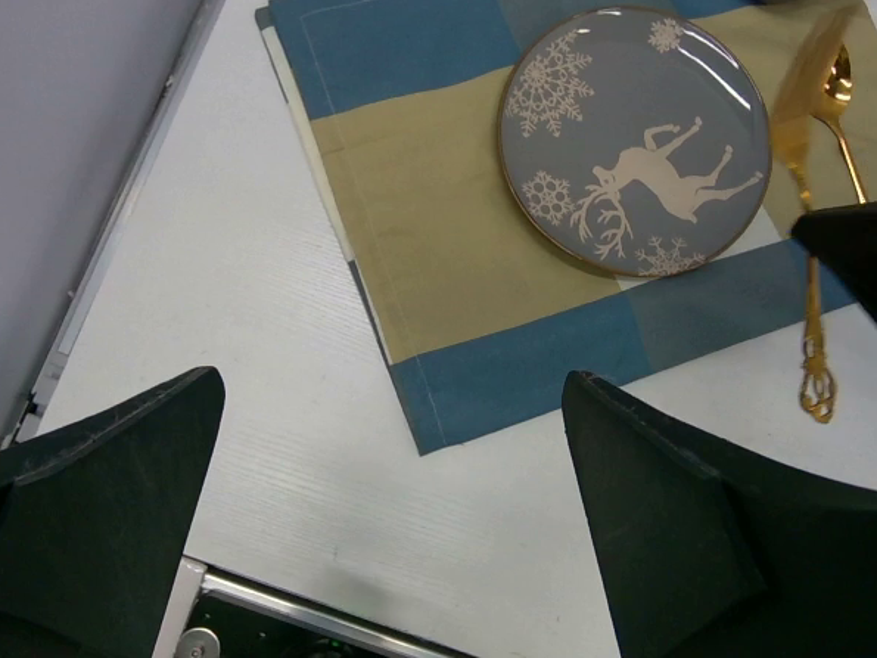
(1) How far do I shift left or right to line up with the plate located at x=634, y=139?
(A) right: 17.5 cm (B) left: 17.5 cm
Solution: A
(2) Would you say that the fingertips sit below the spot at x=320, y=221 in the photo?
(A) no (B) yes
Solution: B
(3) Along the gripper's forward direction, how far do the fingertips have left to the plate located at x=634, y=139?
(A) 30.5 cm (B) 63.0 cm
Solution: A
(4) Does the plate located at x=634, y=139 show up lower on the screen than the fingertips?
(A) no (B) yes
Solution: A
